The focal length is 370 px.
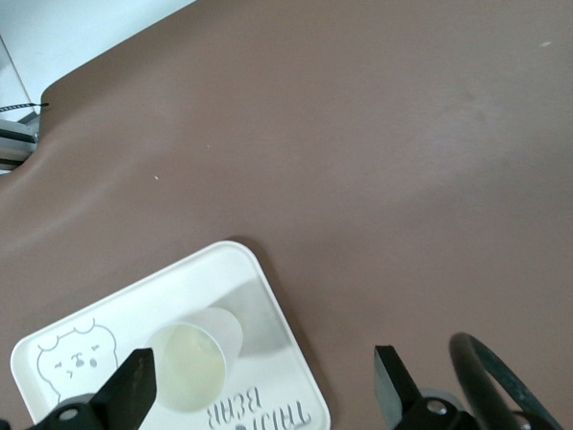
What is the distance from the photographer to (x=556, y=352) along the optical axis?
1.075ft

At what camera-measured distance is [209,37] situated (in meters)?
0.371

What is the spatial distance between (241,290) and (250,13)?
273 millimetres

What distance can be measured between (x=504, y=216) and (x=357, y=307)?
157mm

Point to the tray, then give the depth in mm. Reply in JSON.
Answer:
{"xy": [258, 302], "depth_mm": 370}

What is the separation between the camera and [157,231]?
389 mm

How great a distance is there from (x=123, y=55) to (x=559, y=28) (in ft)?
1.349

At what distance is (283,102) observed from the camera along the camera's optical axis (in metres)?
0.362

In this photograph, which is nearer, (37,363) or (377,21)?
(377,21)

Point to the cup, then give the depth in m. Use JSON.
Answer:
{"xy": [195, 355], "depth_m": 0.355}

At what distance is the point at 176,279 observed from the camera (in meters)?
0.384

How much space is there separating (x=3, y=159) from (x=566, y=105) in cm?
54.1

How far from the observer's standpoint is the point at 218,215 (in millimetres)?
377

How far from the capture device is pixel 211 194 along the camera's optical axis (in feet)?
1.239

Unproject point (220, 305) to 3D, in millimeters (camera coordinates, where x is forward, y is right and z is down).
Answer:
(377, -67, 92)

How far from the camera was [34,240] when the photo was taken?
41.3cm

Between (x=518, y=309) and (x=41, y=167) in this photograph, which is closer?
(x=518, y=309)

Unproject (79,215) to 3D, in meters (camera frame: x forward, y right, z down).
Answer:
(0.403, -0.225, 0.000)
